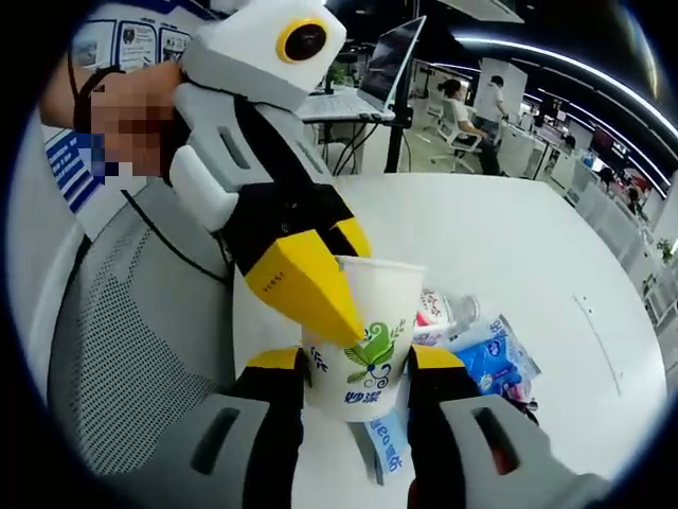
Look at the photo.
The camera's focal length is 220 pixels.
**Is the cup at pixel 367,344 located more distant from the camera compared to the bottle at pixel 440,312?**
No

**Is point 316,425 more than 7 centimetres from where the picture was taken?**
Yes

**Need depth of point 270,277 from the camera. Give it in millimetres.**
67 millimetres

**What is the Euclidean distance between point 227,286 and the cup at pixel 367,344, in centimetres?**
25.0 centimetres

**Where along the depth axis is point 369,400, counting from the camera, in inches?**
3.4 inches

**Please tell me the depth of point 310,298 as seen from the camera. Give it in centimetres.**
6.9 centimetres

